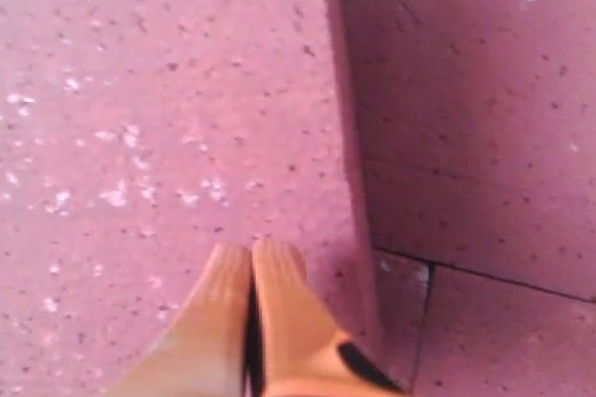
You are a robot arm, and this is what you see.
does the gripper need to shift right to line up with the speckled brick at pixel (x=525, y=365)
yes
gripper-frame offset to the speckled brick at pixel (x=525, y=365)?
8.1 cm right, then 6.0 cm down, then 4.4 cm forward
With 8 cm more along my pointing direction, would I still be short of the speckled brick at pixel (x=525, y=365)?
no
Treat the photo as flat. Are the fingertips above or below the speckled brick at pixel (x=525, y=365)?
above
